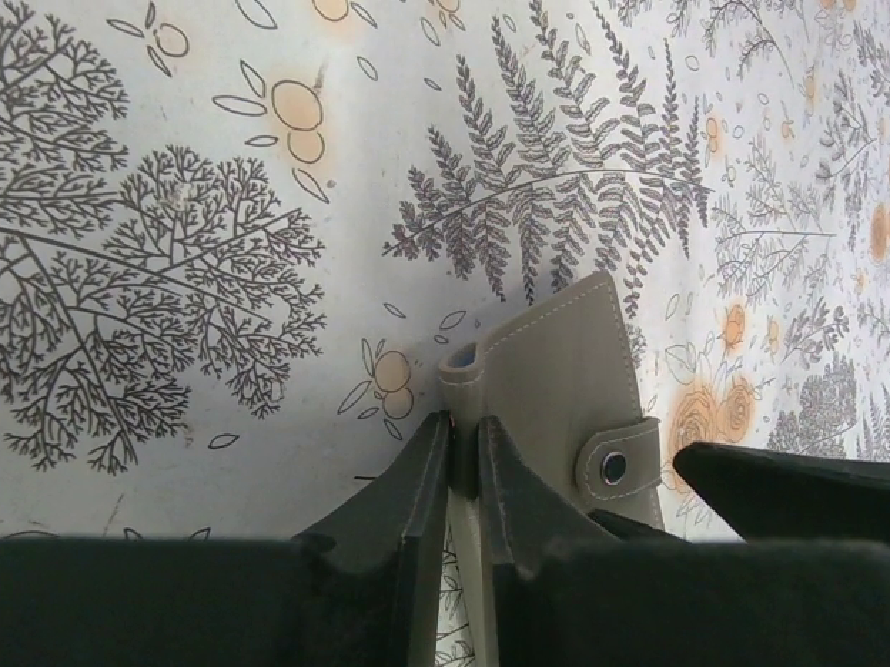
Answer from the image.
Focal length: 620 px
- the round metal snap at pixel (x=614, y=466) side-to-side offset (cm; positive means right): +4.2
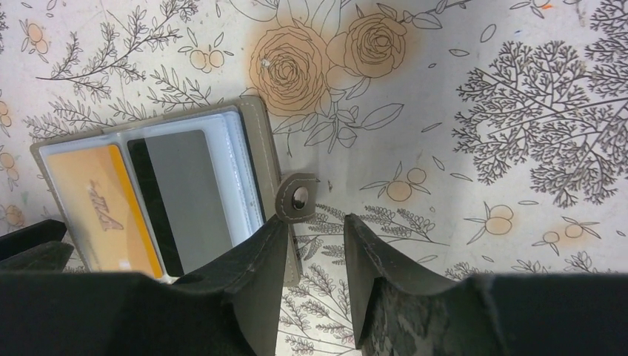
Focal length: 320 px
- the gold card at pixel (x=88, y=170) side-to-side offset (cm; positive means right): -13.2
